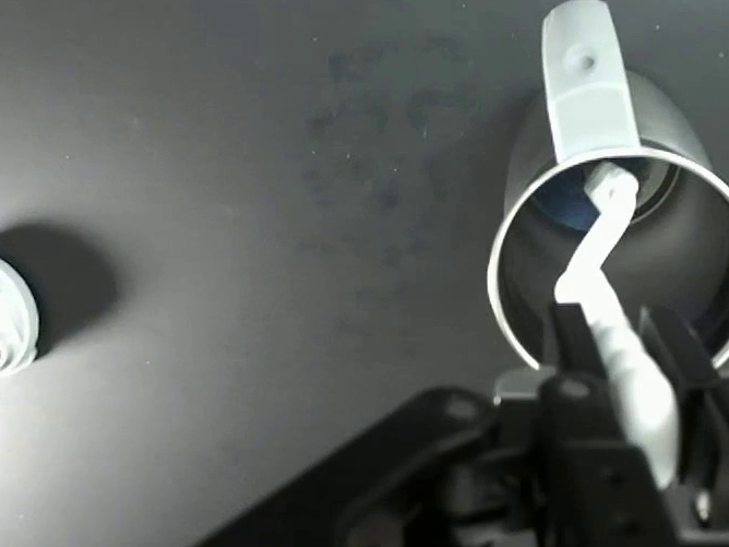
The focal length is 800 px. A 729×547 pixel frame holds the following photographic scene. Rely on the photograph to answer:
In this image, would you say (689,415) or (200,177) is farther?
(200,177)

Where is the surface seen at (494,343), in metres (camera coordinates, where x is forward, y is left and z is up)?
(0.508, -0.084, -0.045)

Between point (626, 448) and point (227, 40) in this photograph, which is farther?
point (227, 40)

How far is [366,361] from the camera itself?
53.4 centimetres

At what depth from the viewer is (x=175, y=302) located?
21.73 inches

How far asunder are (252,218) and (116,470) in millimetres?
225

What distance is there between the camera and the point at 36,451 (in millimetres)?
619

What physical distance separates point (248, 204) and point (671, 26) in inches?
10.79

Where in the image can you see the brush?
[605,292]

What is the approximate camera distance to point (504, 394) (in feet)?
0.438

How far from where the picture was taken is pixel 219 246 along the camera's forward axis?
0.531 meters

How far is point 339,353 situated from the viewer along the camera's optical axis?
0.536 meters

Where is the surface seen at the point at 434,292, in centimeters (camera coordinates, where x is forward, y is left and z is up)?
(50.7, -4.5, -1.2)

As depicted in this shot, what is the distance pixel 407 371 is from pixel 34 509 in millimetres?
313

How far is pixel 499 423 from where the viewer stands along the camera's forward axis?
0.402ft

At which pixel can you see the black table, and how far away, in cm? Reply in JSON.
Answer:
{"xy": [261, 36], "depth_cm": 48.0}

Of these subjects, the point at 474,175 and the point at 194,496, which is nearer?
the point at 474,175

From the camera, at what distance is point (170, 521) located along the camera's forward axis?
61.3cm

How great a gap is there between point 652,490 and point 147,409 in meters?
0.531
